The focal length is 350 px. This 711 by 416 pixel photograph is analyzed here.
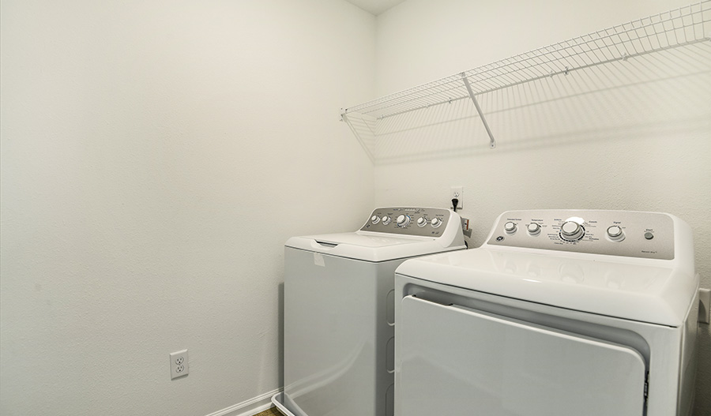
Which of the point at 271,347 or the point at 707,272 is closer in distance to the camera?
the point at 707,272

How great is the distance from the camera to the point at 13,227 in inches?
45.5

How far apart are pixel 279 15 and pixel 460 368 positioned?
5.74 feet

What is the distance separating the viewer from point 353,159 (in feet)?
6.98

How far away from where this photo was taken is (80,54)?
1.26 metres

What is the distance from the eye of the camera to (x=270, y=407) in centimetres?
175

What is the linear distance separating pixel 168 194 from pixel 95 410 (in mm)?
834

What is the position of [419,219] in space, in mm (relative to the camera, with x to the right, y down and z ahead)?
(305, 52, 1680)

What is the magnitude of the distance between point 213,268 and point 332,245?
1.84ft

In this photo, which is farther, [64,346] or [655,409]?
[64,346]

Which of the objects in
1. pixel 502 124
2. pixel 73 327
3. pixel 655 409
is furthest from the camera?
pixel 502 124

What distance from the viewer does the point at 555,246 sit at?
118 centimetres

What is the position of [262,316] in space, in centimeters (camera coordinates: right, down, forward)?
(-46, 53, 174)

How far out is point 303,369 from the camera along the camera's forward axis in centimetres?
155

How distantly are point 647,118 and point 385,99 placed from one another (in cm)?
107

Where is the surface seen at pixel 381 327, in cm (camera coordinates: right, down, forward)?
(9, 41, 122)

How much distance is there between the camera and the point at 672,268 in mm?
900

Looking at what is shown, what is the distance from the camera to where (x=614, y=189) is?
1316mm

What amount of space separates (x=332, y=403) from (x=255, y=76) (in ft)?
4.86

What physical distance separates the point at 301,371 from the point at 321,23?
179cm

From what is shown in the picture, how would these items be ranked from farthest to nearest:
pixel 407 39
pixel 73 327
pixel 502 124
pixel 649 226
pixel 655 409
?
pixel 407 39
pixel 502 124
pixel 73 327
pixel 649 226
pixel 655 409

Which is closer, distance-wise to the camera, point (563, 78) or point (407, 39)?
point (563, 78)

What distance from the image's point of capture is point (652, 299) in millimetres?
636
